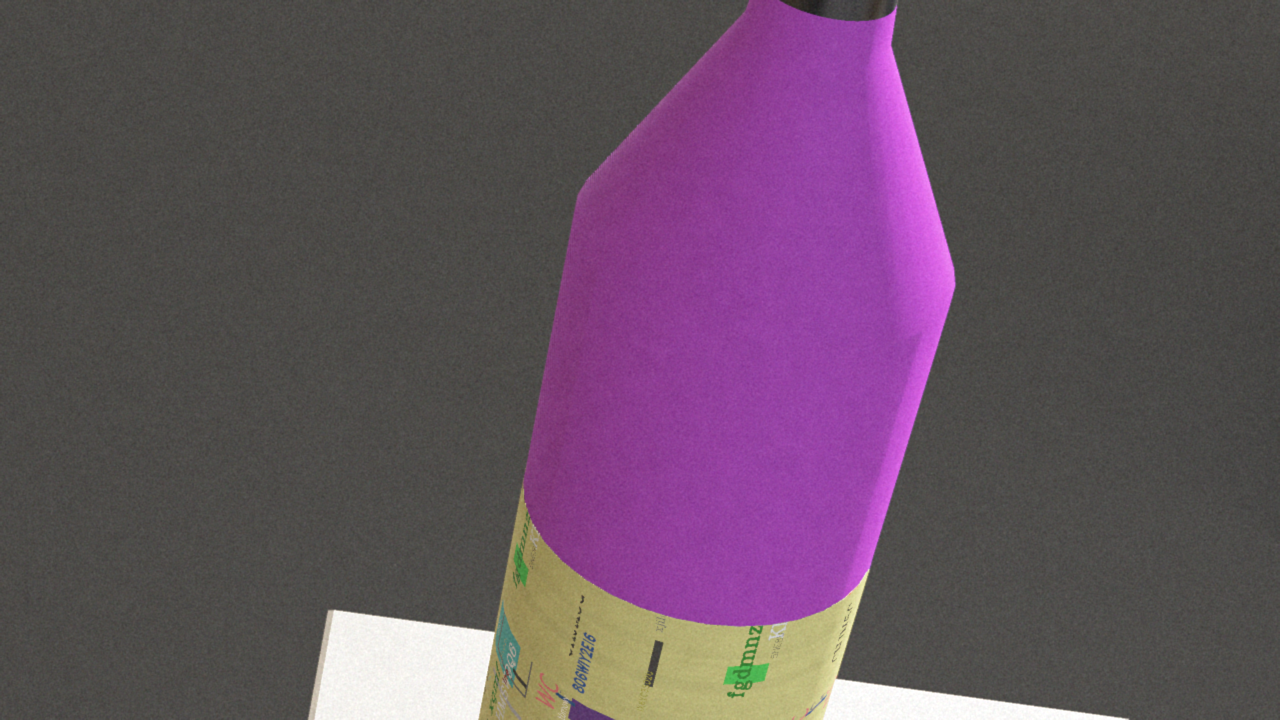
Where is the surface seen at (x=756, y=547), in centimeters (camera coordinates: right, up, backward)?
(2.6, -4.2, -49.6)

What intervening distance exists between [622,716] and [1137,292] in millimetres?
2209

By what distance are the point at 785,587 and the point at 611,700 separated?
0.053 metres

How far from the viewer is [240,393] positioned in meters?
2.155

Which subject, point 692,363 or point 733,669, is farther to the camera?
point 733,669

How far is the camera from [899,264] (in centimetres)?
47.4

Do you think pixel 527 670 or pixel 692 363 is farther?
pixel 527 670

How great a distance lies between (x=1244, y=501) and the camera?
2.315 m

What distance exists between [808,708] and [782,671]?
24mm

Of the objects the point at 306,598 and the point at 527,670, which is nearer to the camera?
the point at 527,670

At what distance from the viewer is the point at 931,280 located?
1.588 ft

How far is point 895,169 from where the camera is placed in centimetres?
47.2

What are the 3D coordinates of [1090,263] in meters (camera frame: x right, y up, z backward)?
(0.548, 0.117, -2.685)

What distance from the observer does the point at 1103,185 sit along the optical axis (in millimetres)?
2865

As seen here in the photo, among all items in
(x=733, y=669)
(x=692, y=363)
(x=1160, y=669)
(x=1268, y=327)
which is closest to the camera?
(x=692, y=363)

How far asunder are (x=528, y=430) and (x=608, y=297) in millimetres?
1717

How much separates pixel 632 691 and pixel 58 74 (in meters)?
2.241

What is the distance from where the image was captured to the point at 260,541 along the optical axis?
1977mm

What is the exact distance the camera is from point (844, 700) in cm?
73.0

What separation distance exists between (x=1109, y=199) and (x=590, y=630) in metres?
2.412

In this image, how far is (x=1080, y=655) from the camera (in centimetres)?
205.3

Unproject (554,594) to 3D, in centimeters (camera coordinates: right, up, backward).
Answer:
(-2.0, -5.5, -52.3)

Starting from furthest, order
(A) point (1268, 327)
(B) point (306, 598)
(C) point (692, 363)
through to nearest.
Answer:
(A) point (1268, 327)
(B) point (306, 598)
(C) point (692, 363)
